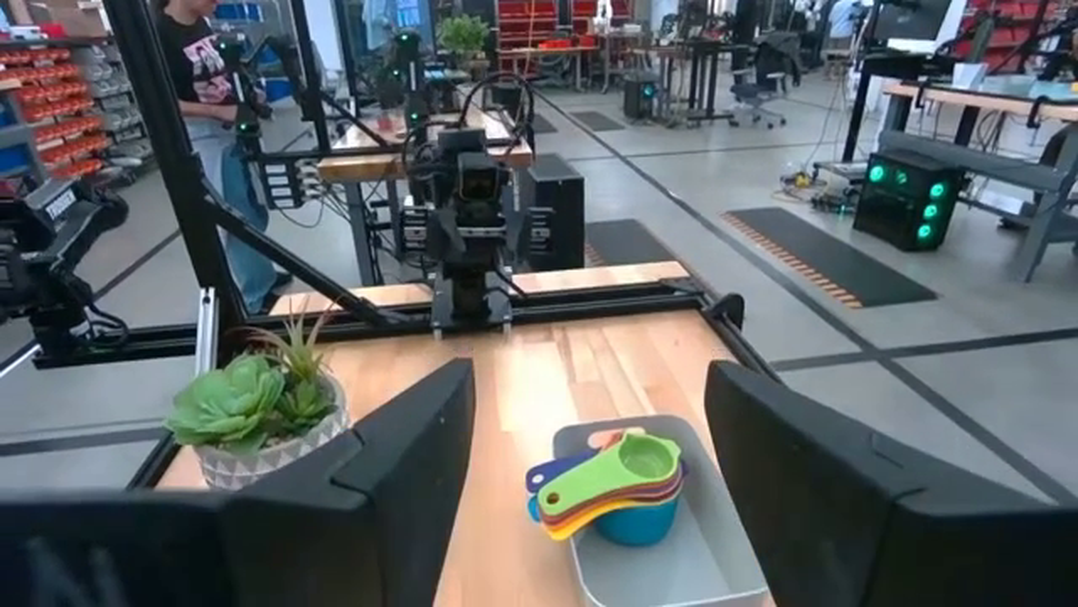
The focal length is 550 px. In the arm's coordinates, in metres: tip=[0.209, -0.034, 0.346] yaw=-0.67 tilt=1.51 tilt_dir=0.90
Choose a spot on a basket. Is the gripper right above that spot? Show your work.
Basket: at (699, 557)
Going straight down, the gripper lands: below the image
Error right in the image ≈ 0.120 m
Error up in the image ≈ 0.256 m
Image right, in the arm's axes = (cos(yaw), sin(yaw)) = (cos(-0.67), sin(-0.67)) = (0.784, -0.621)
Image up, in the arm's axes = (-sin(yaw), cos(yaw)) = (0.621, 0.784)
Move = error right × image right + error up × image up = 0.120 × (0.784, -0.621) + 0.256 × (0.621, 0.784) = (0.253, 0.126) m
Target = tip + move = (0.209, -0.034) + (0.253, 0.126) = (0.462, 0.092) m
Length of the move = √(0.253² + 0.126²) = 0.283 m
Lined up (within 0.02 m)? 0.283 ≥ 0.02, so no
